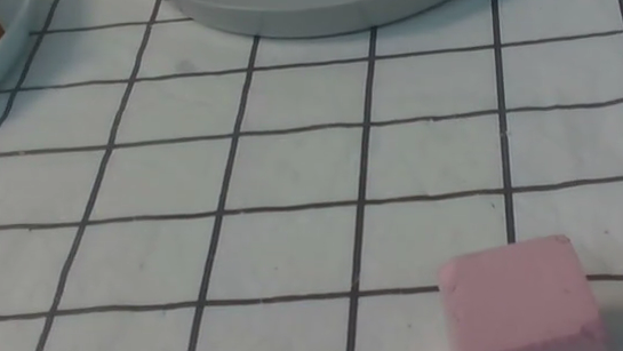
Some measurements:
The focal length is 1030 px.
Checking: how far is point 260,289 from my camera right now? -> approx. 31.9 centimeters
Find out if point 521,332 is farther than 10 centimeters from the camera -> yes
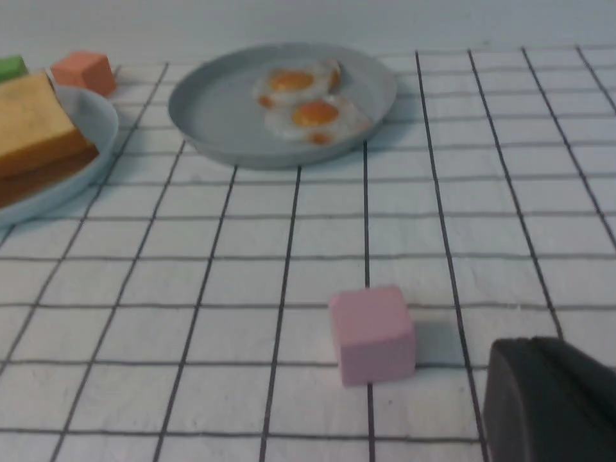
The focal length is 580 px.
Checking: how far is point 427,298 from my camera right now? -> approx. 32.2 centimeters
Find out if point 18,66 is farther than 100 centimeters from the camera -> no
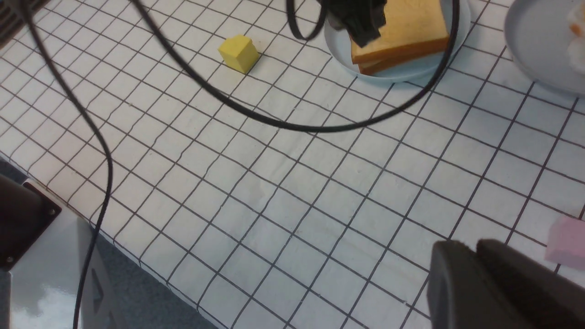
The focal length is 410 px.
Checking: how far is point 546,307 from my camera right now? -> approx. 8.2 centimeters
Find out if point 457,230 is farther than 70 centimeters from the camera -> no
